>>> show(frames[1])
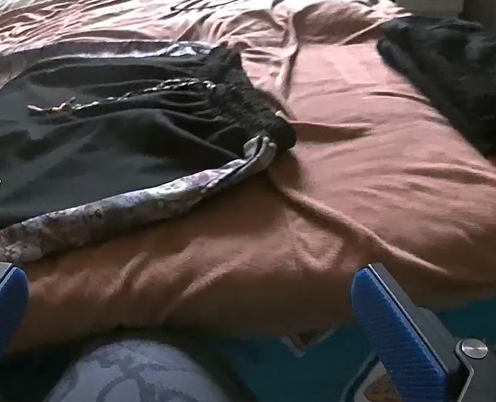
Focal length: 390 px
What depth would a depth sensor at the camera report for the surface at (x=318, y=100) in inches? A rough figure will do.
about 20 in
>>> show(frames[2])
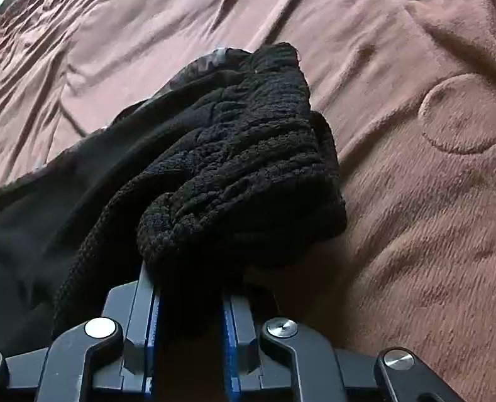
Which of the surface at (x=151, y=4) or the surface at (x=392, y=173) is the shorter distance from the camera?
the surface at (x=392, y=173)
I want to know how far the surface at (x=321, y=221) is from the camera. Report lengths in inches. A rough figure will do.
about 4 in
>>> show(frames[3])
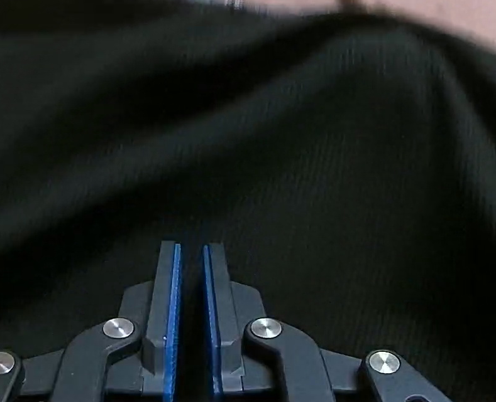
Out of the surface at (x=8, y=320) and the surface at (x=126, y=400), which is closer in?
the surface at (x=126, y=400)
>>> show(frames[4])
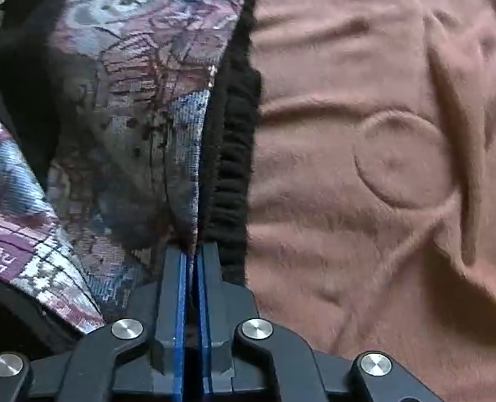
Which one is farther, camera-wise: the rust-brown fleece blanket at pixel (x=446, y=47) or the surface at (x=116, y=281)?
the rust-brown fleece blanket at pixel (x=446, y=47)
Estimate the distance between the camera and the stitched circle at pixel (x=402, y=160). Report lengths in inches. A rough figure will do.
about 7 in
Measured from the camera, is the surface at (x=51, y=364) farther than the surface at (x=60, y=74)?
nope
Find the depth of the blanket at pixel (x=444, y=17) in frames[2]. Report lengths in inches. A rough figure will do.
about 8 in
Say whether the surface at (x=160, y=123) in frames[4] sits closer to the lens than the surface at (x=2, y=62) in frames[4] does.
yep
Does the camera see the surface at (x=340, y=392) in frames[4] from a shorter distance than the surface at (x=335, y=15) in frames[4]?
yep
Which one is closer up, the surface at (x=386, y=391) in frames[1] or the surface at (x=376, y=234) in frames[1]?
the surface at (x=376, y=234) in frames[1]
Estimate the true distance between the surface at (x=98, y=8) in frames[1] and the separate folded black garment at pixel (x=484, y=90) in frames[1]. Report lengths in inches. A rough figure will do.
about 38 in
